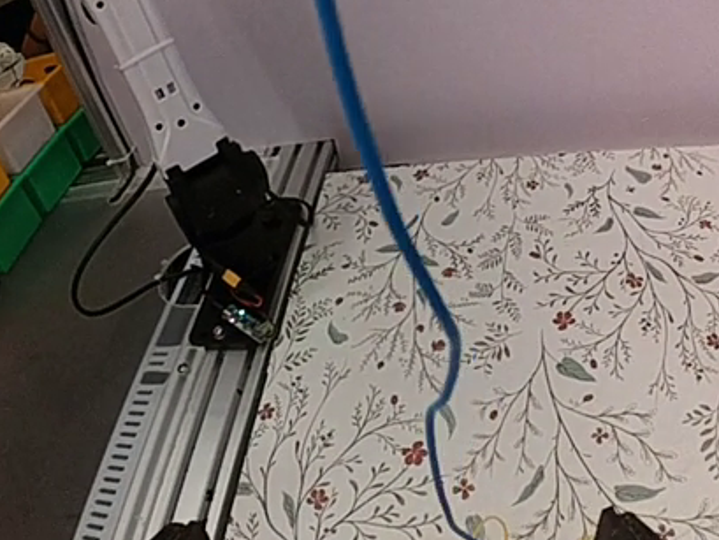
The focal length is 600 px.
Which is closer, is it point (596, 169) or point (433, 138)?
point (596, 169)

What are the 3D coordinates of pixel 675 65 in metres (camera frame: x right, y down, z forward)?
(0.354, -0.227, 0.580)

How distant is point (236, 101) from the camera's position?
721 millimetres

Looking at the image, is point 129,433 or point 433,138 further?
point 433,138

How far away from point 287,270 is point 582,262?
28.0 centimetres

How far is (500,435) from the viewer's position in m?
0.412

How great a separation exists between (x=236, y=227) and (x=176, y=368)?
139 millimetres

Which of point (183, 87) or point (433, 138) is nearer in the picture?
point (183, 87)

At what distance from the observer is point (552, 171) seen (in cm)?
60.4

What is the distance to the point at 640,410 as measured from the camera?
15.50 inches

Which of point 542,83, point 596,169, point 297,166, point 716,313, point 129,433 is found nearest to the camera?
point 716,313

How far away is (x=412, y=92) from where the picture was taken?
67.5 cm

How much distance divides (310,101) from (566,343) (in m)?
0.429

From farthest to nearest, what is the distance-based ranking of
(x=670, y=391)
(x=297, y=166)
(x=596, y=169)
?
(x=297, y=166) > (x=596, y=169) > (x=670, y=391)

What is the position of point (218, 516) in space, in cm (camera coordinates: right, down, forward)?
(-10.7, 18.4, 41.7)

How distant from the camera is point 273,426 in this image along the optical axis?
46.3 cm

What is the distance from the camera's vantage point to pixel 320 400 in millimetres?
472

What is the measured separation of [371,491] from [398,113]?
0.454m

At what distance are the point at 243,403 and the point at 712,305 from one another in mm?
400

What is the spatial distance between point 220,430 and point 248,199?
195mm

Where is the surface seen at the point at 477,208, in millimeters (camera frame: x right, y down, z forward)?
(117, -61, 588)

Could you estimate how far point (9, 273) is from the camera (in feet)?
2.329

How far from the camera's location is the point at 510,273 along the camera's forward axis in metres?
0.519
